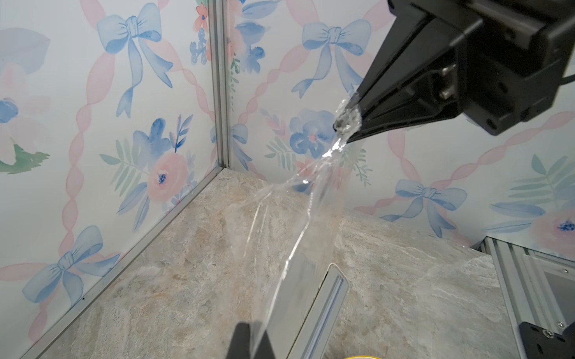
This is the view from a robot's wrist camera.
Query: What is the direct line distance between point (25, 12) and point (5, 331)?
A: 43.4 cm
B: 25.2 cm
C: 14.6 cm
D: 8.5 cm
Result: A
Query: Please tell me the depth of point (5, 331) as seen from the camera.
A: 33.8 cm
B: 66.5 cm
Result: A
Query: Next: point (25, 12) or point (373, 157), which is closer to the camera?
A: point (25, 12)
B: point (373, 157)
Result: A
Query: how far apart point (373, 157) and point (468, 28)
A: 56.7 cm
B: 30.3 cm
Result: A
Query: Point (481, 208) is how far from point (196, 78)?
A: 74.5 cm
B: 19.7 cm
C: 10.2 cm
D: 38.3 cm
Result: A
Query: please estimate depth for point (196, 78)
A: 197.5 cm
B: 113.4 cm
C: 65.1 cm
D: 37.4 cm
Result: C
